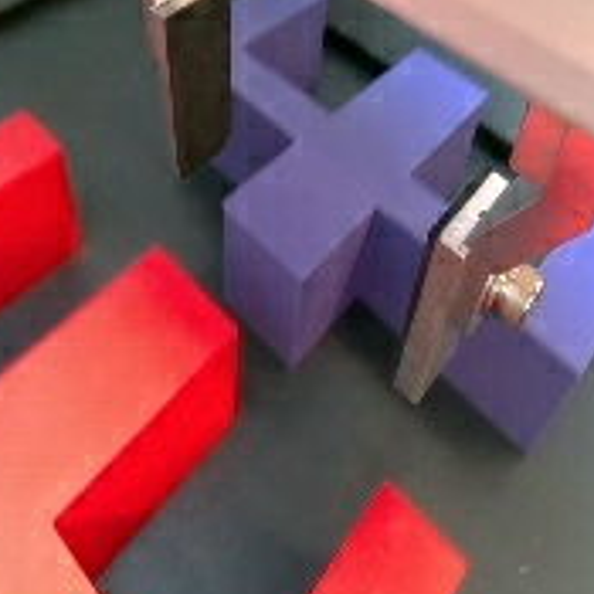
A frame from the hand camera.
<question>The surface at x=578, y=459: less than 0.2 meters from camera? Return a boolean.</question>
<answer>True</answer>
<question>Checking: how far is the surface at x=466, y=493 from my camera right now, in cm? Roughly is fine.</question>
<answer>It's about 15 centimeters away.</answer>
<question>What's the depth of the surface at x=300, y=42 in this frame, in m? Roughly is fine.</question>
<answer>I'd say 0.22 meters.</answer>
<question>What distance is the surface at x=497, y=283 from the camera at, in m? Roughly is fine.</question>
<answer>It's about 0.11 meters away.</answer>
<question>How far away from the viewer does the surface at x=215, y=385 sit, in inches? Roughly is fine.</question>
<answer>Approximately 5 inches.</answer>
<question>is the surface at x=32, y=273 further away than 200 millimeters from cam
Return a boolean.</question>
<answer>False</answer>
